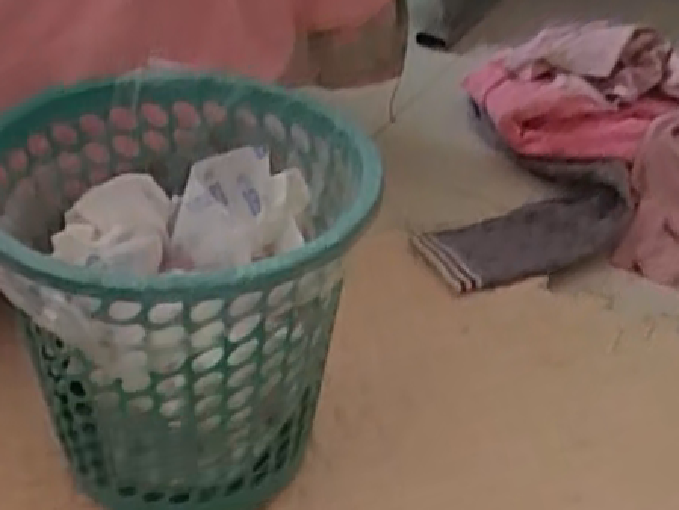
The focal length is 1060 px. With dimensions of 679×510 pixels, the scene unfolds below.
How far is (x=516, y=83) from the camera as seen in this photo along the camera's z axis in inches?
49.16

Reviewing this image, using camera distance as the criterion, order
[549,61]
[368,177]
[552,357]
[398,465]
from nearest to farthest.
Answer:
1. [368,177]
2. [398,465]
3. [552,357]
4. [549,61]

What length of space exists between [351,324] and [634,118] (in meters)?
0.516

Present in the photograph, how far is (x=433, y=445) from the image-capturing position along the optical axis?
0.801m

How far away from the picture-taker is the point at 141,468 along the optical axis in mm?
693

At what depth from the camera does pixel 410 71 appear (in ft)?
4.433

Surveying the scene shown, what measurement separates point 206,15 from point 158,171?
187 millimetres

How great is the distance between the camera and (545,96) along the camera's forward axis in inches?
48.46

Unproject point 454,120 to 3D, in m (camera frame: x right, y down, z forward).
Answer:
(0.135, -0.158, 1.249)

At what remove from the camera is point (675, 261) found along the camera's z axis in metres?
1.077

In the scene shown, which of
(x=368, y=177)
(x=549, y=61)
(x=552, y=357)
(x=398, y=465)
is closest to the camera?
(x=368, y=177)

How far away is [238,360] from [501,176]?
608 millimetres

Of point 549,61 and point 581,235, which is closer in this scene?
point 581,235

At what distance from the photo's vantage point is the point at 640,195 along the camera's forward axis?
113.3cm

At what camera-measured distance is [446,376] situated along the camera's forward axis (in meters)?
0.868

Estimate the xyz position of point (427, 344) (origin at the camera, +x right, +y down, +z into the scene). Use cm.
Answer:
(7.4, 7.5, 89.3)

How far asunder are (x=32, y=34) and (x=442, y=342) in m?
0.406

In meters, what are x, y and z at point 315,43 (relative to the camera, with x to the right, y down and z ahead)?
(-0.024, -0.212, 1.073)

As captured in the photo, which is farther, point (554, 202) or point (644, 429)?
point (554, 202)

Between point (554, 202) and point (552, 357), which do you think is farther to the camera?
point (554, 202)

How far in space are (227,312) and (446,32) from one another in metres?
1.055

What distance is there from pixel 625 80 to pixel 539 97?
4.40 inches

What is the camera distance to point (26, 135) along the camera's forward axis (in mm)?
718
